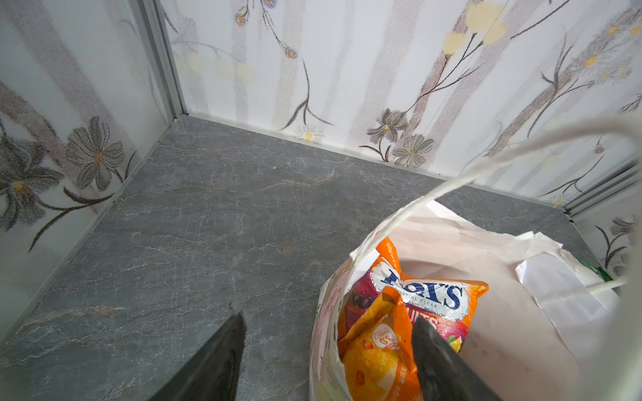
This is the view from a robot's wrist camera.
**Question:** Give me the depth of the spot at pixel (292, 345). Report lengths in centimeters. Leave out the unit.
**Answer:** 31

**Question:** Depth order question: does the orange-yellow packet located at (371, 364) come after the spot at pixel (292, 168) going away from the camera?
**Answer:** no

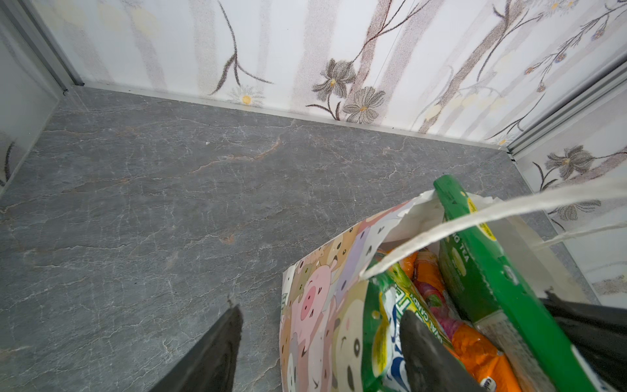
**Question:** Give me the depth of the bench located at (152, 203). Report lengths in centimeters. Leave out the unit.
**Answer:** 33

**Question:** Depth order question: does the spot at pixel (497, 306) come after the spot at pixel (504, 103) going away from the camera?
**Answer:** no

